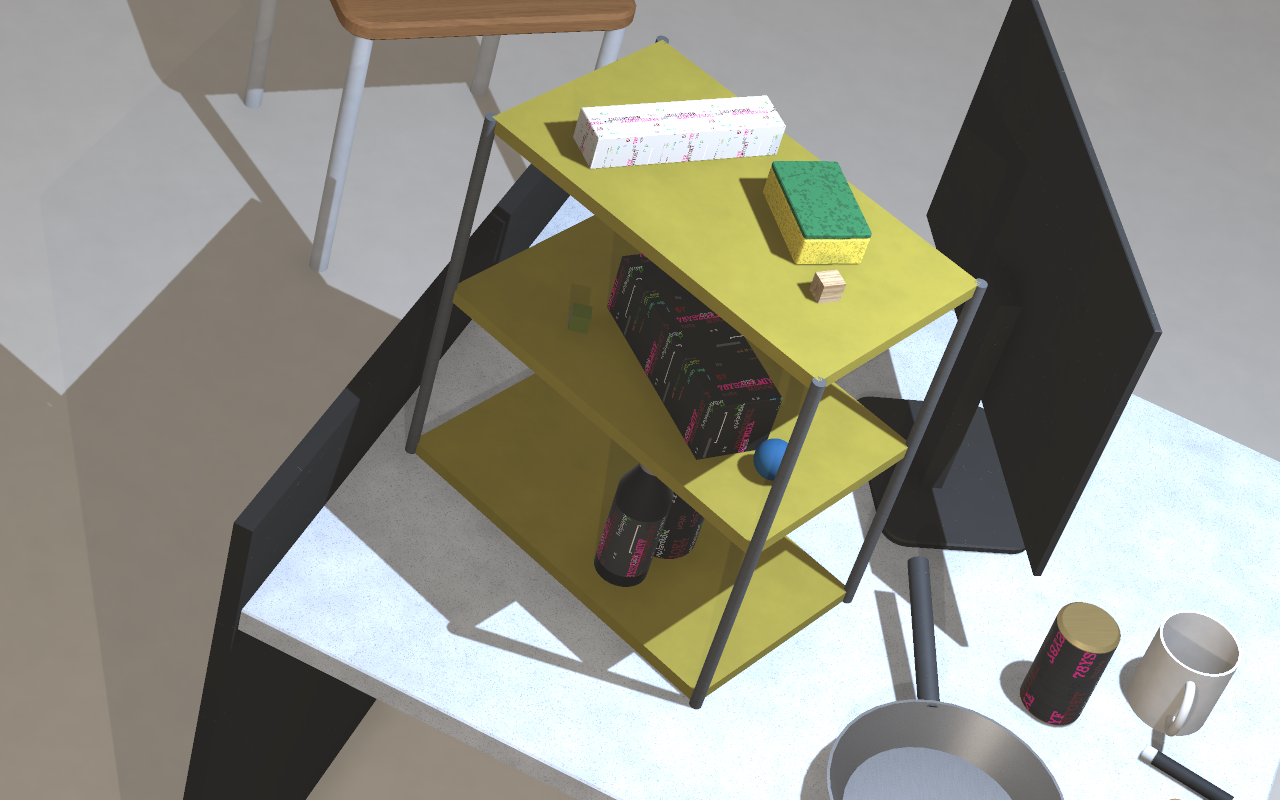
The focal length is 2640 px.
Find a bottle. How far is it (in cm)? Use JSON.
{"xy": [633, 528], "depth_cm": 259.1}
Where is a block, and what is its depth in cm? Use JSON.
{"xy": [580, 318], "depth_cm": 256.8}
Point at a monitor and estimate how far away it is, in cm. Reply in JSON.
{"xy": [1030, 321], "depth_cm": 266.5}
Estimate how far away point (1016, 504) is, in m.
2.663
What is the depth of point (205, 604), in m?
3.403
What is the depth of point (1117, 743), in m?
2.671
